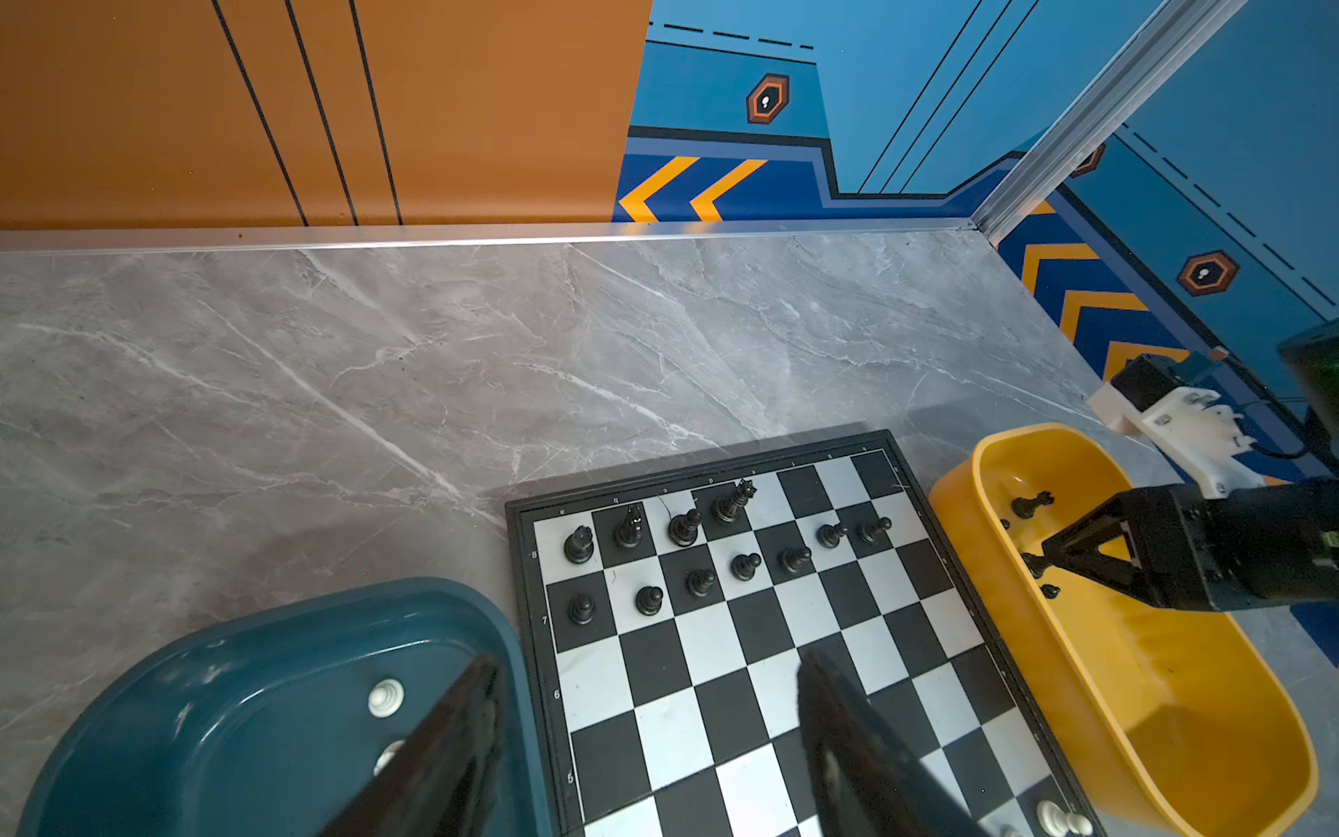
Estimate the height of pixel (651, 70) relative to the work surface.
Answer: 12 centimetres
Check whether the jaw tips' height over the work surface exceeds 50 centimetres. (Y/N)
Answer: N
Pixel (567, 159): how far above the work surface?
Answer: 4 centimetres
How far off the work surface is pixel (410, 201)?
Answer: 0 centimetres
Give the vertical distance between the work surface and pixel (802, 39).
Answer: 16 centimetres
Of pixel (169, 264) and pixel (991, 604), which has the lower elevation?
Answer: Pixel (169, 264)
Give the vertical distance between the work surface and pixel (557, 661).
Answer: 2 centimetres
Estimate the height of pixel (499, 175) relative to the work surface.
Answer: 3 centimetres
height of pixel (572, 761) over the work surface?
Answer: 2 centimetres
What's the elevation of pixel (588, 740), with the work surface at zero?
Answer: 2 centimetres
